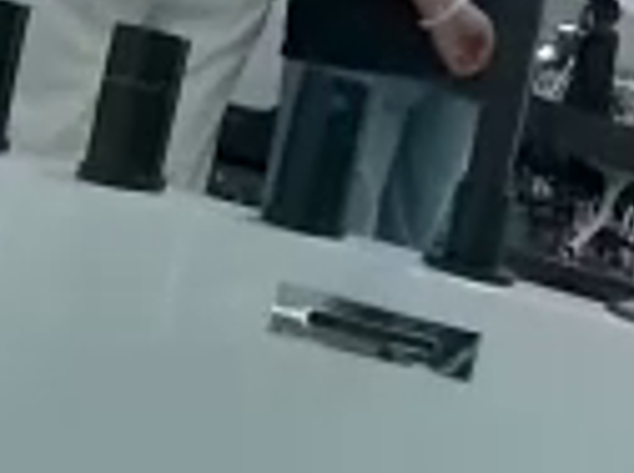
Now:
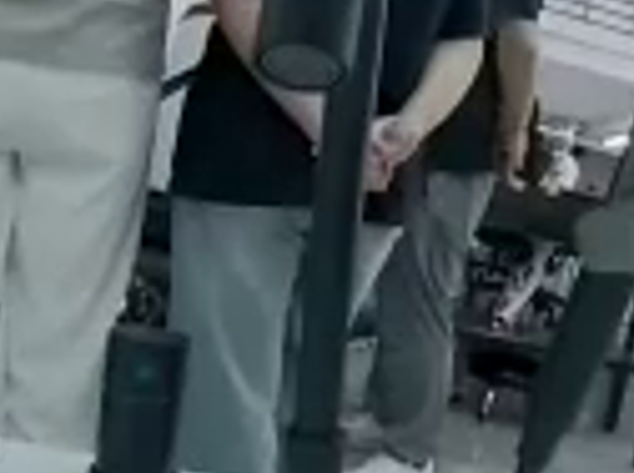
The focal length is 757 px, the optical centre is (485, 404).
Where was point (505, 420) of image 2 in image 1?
hidden
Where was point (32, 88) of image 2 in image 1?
out of view
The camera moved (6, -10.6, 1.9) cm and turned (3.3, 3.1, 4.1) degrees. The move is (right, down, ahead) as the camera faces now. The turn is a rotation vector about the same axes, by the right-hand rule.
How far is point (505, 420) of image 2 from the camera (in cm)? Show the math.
In image 1: hidden, so can't triangulate
Depth by eye ≈ 270.7 cm
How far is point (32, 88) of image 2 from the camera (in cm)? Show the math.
In image 1: out of view, so can't triangulate
Depth by eye ≈ 72.9 cm
